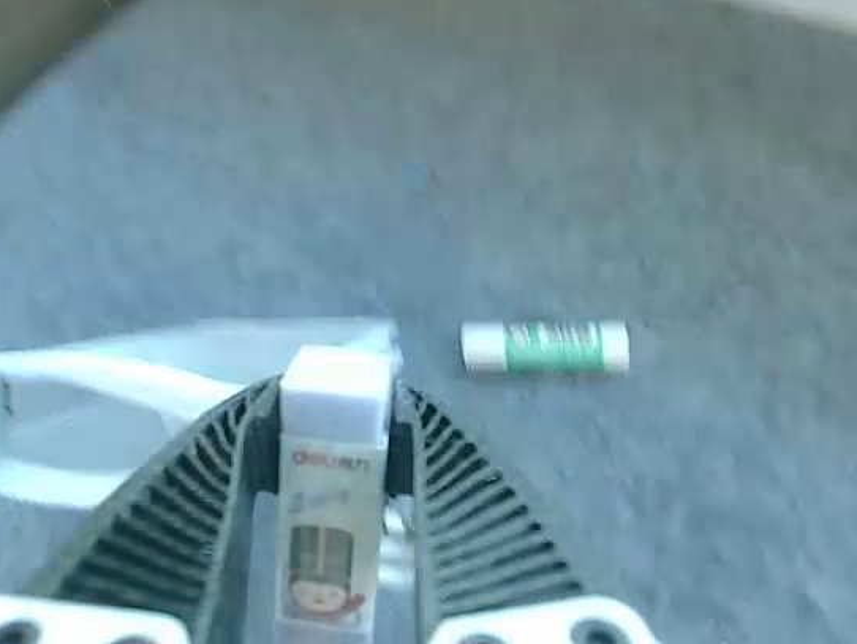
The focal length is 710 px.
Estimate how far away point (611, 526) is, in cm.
31.9
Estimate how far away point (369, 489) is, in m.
0.118
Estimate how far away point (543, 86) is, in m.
0.466
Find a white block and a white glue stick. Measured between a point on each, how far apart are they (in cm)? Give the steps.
White block: at (328, 518), depth ≈ 12.0 cm
White glue stick: at (544, 347), depth ≈ 35.8 cm
Difference in the image plane ≈ 9.5 cm
Depth difference = 35.8 - 12.0 = 23.8 cm
Distance = √(difference in the image plane² + depth difference²) = √(9.5² + 23.8²) = 25.6 cm
